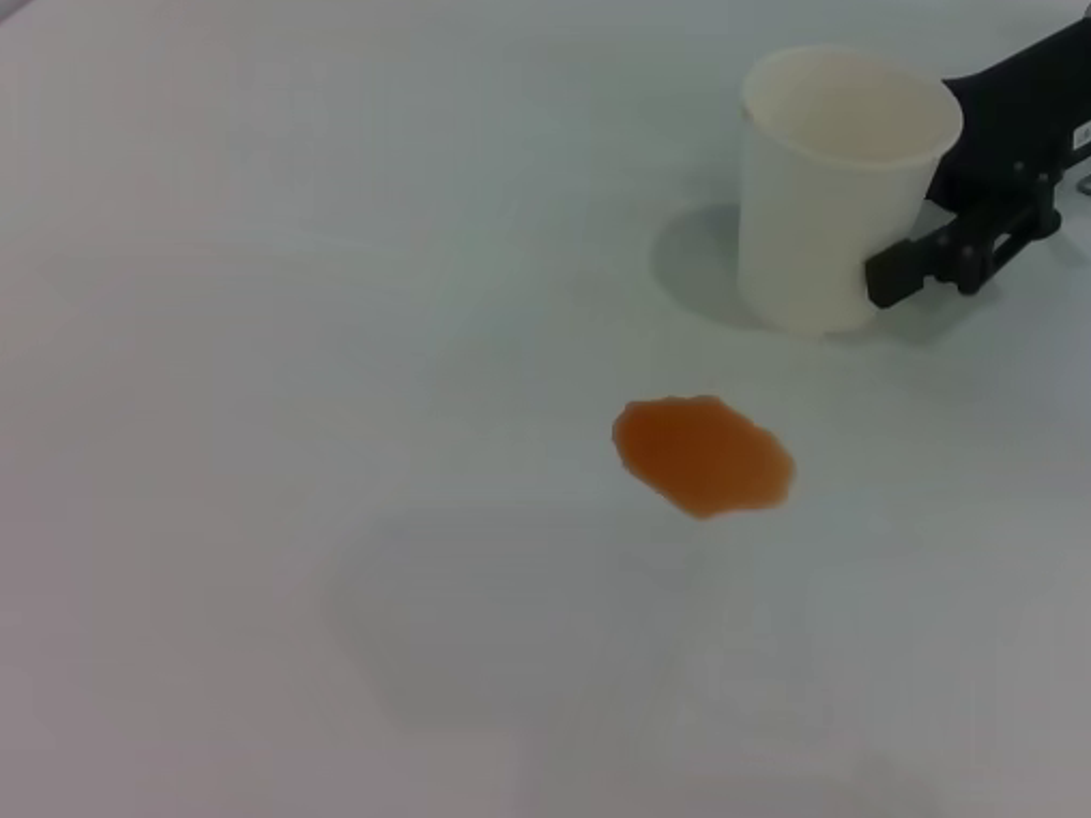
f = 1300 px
How long is the paper cup near (834, 217), in mm? Don't use digits. Answer: ninety-six millimetres
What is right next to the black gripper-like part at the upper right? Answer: a white cup
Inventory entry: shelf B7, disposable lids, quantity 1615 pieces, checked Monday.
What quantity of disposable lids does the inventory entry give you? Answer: The entry lists 1615 pieces.
Give your best guess for how wide the paper cup near (834, 217) is. Answer in mm. Don't use digits. Answer: sixty millimetres
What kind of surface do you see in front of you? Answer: It is a plain, smooth, pale grey or white surface.
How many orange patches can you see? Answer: There is one orange patch.
